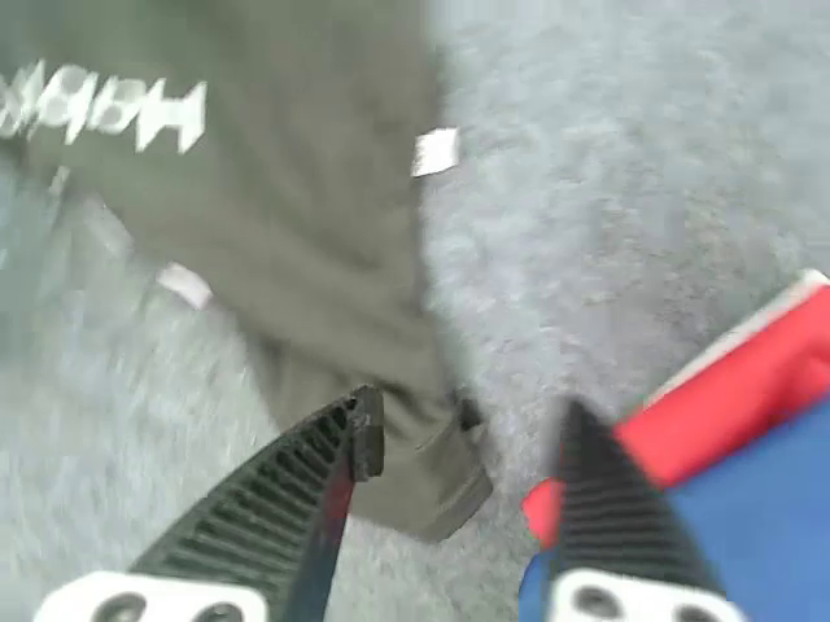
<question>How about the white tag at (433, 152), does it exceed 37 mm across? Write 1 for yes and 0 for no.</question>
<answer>0</answer>
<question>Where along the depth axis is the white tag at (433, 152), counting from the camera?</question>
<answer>approximately 9.5 in</answer>
